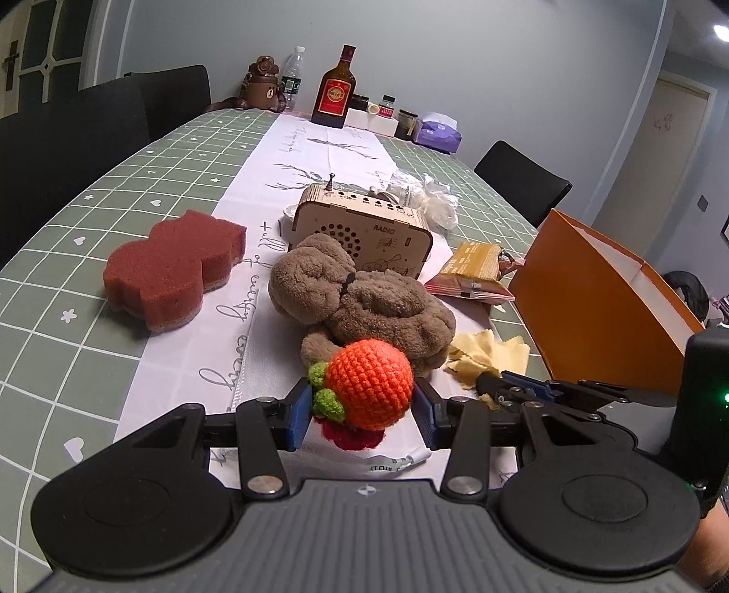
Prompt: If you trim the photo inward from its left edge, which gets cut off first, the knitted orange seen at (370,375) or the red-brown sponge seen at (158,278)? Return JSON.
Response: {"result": "the red-brown sponge"}

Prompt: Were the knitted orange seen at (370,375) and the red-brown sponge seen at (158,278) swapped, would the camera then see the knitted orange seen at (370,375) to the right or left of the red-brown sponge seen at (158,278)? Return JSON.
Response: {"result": "left"}

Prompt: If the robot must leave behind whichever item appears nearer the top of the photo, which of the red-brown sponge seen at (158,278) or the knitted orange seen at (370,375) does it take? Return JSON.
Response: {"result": "the knitted orange"}

